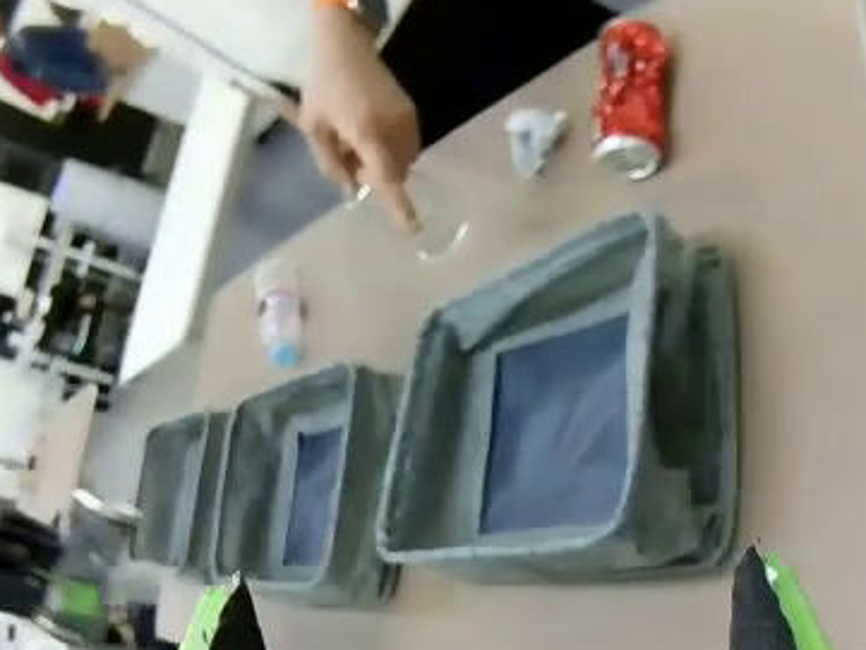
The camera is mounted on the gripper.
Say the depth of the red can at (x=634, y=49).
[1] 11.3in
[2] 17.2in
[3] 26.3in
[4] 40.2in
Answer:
3
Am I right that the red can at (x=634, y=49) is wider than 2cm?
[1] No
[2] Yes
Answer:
2
